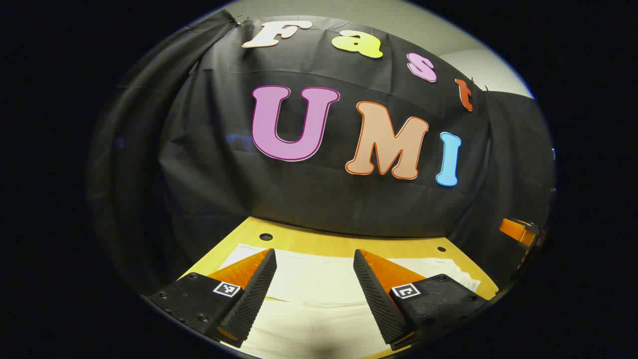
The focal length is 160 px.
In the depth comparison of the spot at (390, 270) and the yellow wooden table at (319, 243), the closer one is the spot at (390, 270).
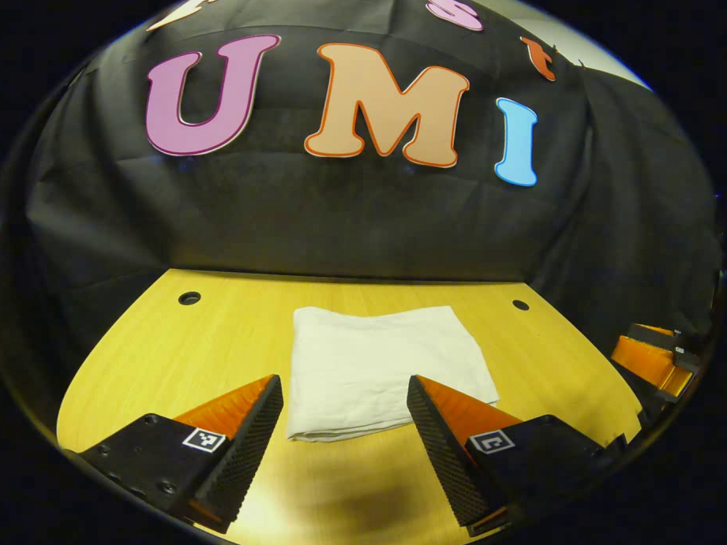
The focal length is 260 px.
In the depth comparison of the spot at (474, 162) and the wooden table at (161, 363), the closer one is the wooden table at (161, 363).
